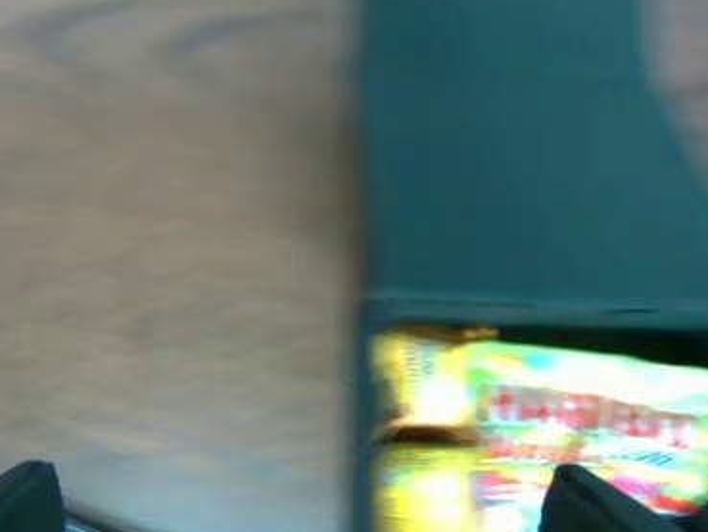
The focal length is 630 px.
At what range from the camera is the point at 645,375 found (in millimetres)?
310

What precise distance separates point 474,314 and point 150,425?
18.5 centimetres

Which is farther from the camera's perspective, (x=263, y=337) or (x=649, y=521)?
(x=263, y=337)

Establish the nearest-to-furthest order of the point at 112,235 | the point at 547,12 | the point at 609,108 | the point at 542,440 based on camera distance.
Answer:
the point at 542,440
the point at 112,235
the point at 609,108
the point at 547,12

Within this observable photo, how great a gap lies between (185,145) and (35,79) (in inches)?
4.02

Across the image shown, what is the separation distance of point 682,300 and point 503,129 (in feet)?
0.432

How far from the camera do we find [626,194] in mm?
345

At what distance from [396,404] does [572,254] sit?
11.5 cm

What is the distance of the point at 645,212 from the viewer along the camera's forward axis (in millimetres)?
338

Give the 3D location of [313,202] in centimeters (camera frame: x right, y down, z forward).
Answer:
(-2.5, -3.8, 37.5)

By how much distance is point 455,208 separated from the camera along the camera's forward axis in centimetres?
32.5

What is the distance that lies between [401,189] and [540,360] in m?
0.111

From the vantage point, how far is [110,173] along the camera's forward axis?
1.186 feet

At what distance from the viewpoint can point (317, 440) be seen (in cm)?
34.7

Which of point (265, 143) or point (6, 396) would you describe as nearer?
point (6, 396)

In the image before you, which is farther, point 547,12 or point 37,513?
point 547,12

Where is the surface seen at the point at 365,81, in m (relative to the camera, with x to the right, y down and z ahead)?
(0.006, -0.113, 0.387)

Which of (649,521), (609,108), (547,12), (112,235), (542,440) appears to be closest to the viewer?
(649,521)

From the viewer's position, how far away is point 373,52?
15.64 inches

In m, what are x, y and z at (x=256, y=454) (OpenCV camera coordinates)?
(-0.055, 0.105, 0.341)

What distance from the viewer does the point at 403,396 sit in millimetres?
324

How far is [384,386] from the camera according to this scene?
0.328 metres

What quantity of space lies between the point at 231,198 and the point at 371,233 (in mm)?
102
